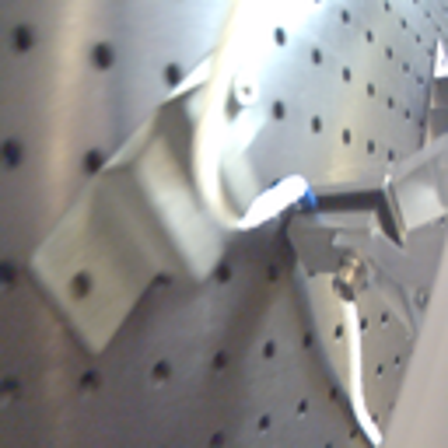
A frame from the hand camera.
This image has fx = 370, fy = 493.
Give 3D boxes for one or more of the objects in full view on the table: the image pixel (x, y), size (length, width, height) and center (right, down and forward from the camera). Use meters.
- metal bracket: [141, 218], [0.051, 0.029, 0.028], [-0.022, 0.001, 0.095] m

